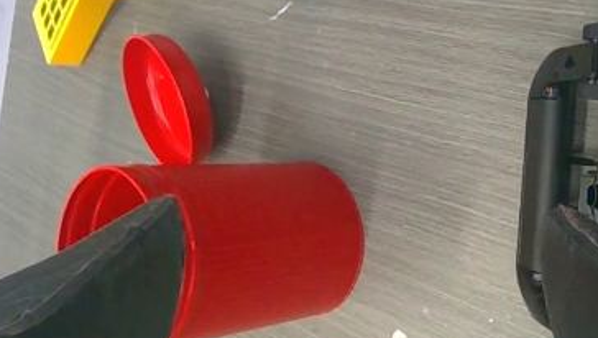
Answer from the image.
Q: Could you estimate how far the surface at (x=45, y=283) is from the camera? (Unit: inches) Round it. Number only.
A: 4
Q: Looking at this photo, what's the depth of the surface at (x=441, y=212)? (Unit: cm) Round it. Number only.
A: 42
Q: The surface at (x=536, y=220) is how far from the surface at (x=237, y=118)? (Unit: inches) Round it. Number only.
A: 11
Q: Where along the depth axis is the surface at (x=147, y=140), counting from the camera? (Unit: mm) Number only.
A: 604
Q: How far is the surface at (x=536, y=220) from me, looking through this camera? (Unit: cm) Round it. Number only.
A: 36
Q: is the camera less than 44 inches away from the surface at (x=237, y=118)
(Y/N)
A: Y
